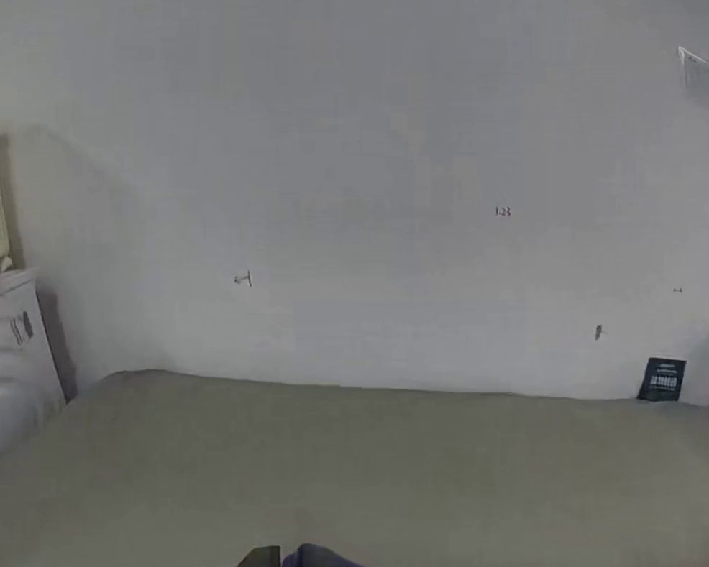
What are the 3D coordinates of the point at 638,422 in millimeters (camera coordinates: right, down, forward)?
(787, 318, 903)

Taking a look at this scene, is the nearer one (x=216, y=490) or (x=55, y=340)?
(x=216, y=490)

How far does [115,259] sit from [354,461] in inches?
33.09

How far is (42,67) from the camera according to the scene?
2.842 ft

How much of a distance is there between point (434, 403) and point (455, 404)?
0.053 meters

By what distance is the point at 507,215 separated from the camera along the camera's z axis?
96.7 cm

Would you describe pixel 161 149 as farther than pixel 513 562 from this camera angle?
Yes

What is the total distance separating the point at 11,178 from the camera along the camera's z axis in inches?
37.40

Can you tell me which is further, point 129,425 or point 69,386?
point 69,386

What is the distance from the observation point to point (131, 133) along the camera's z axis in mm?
931

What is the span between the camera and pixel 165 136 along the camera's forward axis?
3.066 ft

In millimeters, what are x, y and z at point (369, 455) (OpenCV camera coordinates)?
(35, 333, 747)

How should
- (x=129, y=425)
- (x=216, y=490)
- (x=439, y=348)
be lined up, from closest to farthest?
(x=216, y=490) → (x=129, y=425) → (x=439, y=348)

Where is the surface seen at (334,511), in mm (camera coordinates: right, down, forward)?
(-26, 367, 590)

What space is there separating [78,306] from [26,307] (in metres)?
0.192

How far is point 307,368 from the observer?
3.522ft

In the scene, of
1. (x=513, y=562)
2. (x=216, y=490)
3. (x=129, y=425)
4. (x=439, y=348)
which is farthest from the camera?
(x=439, y=348)

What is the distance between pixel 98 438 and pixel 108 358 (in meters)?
0.444

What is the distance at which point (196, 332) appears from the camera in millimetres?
1059

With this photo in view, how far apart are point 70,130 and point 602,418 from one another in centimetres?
162.0

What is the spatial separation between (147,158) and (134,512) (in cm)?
84.3

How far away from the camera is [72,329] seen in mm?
1070

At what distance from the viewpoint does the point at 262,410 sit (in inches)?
34.98
